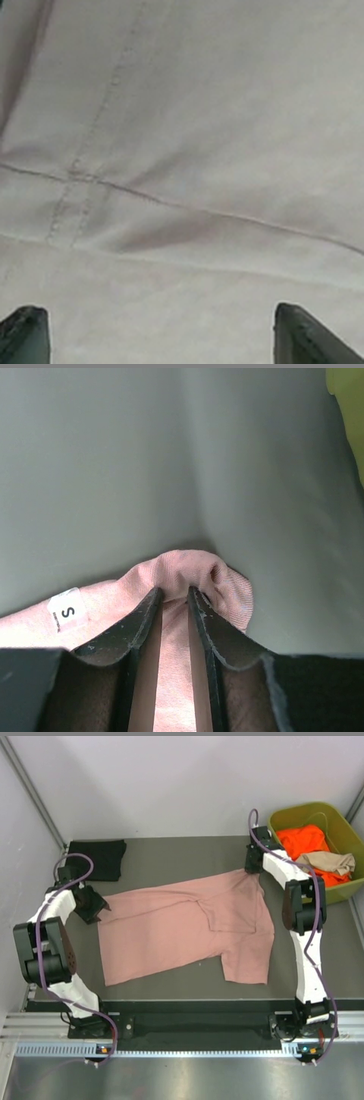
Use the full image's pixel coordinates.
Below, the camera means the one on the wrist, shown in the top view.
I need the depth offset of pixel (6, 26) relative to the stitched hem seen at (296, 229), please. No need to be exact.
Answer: -2 in
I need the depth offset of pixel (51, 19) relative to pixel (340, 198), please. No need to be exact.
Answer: -2 in
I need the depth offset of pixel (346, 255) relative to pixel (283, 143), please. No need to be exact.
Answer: 1 in
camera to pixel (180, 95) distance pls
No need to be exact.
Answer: 7 in
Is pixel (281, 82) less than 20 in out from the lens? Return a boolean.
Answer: True
